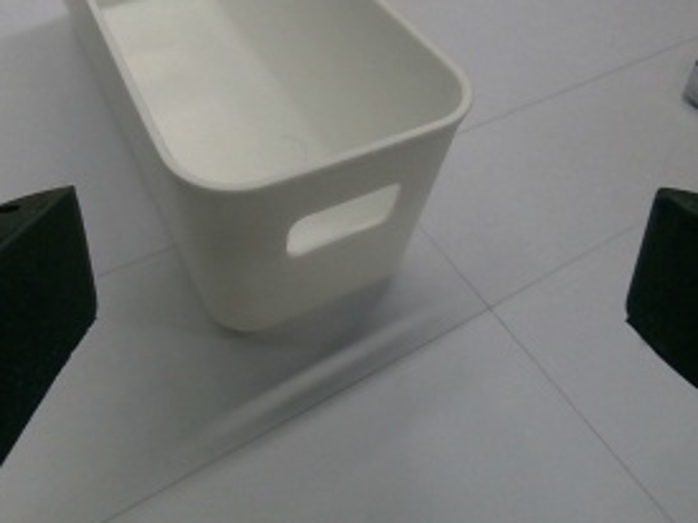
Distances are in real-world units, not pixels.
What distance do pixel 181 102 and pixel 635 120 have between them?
256 mm

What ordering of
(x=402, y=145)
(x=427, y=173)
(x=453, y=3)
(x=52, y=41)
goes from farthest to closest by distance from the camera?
(x=453, y=3)
(x=52, y=41)
(x=427, y=173)
(x=402, y=145)

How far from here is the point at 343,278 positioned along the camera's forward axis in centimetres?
21.6

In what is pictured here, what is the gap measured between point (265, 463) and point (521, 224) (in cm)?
16.1

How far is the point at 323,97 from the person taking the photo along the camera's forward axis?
0.26m

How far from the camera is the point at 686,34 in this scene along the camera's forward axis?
0.38 metres

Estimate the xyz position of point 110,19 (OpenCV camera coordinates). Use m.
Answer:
(-0.147, -0.150, 0.330)

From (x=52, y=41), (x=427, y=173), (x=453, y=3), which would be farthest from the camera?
(x=453, y=3)

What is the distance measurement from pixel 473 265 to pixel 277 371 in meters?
0.10

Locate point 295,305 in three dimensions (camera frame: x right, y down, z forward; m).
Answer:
(-0.021, 0.017, 0.213)

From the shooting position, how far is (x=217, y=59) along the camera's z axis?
31.7 centimetres

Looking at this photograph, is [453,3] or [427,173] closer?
[427,173]

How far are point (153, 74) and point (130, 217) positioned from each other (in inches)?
4.04

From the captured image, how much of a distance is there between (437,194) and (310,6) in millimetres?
105

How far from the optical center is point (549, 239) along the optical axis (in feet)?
0.86

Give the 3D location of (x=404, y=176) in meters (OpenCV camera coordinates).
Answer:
(0.017, -0.027, 0.174)

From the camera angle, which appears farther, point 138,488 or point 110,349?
point 110,349

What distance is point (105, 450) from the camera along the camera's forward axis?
0.19 meters

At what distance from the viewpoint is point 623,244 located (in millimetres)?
265

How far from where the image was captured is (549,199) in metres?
0.28

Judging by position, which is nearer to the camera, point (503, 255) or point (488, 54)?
point (503, 255)

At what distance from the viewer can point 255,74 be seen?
31.0 cm

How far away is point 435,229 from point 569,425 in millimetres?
100
